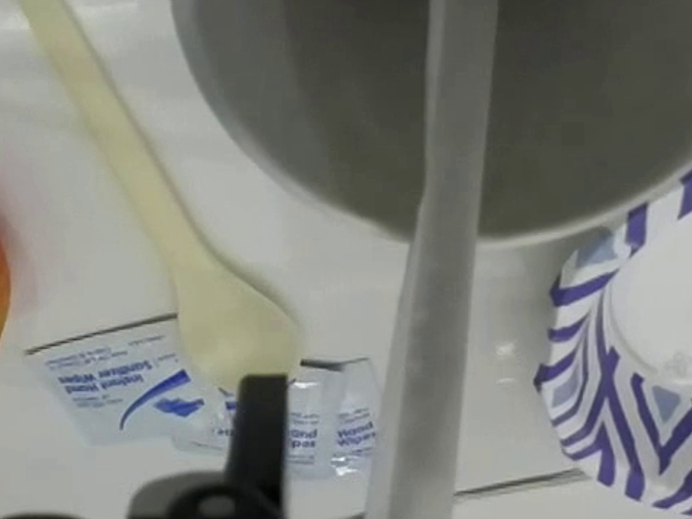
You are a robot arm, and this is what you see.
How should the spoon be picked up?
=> Grip it gently by the handle.
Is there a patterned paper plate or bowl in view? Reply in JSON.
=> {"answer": "yes"}
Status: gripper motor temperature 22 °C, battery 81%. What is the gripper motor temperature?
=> 22 °C
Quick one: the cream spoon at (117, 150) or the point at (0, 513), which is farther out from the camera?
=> point at (0, 513)
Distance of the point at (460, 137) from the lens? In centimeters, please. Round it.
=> 17
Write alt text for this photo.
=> A pale yellow spoon lies over hand wipe packets near a grey round container and a purple-patterned paper dish.
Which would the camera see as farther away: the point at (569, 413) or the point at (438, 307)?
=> point at (569, 413)
